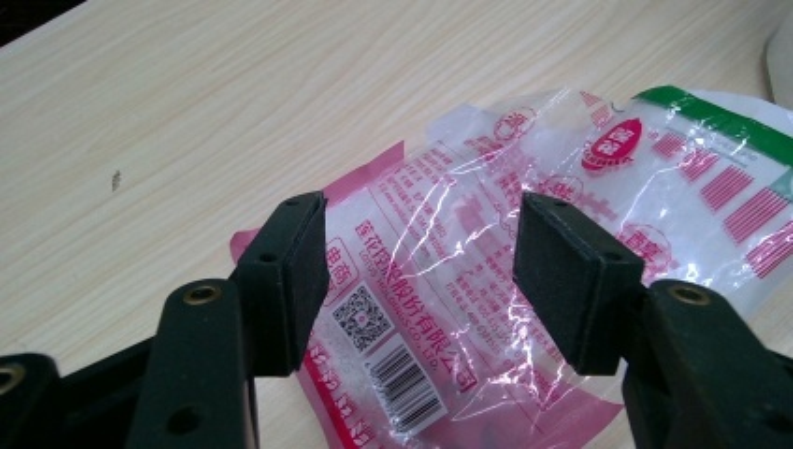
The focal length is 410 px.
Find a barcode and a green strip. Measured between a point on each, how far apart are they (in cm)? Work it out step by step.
Barcode: at (412, 403), depth ≈ 15.8 cm
Green strip: at (741, 128), depth ≈ 15.6 cm
Difference across the image ≈ 16.7 cm
Depth difference = 15.8 − 15.6 = 0.2 cm
Straight-line distance = √(difference across the image² + depth difference²) = √(16.7² + 0.2²) = 16.7 cm
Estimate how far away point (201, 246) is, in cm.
22.7
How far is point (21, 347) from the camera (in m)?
0.21
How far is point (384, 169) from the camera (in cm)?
20.6
